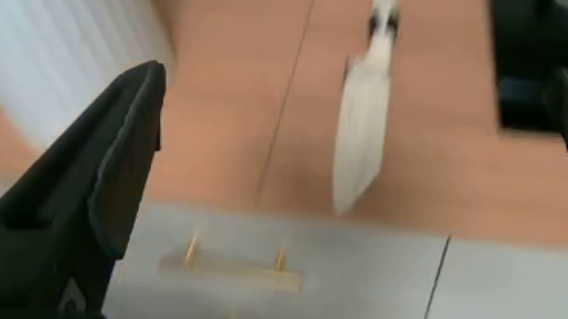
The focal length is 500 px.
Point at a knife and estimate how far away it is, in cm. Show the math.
Position in the image: (360, 124)
Endpoints: (341, 96), (389, 102)
Size in the image = sqrt((389 - 341)^2 + (102 - 96)^2) = 48 px
Actual size: about 4.4 cm
Depth = focal length * actual size / size in the image = 500 * 4.4 / 48 = 45.8 cm
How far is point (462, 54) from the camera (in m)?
0.509
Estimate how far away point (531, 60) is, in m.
0.497
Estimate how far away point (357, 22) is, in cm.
54.8
